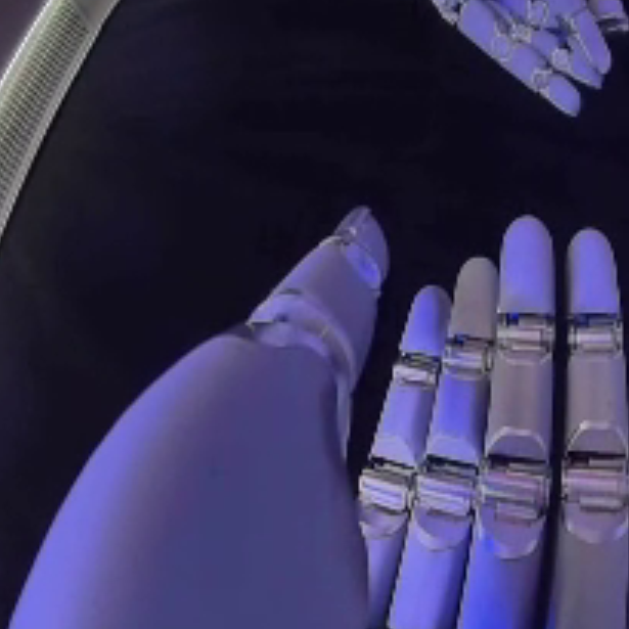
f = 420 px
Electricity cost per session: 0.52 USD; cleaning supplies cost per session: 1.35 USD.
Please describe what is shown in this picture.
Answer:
The picture shows a jointed robotic hand under purple-blue light against a dark surface, with the fingers of another robotic hand partly visible at the top right and a pale ribbed edge at the upper left.
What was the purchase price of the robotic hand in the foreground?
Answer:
The photo cannot show that.
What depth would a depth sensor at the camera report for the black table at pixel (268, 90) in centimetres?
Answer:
The camera is 87.0 cm from the black table at pixel (268, 90).
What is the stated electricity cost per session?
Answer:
The stated electricity cost per session is 0.52 USD.
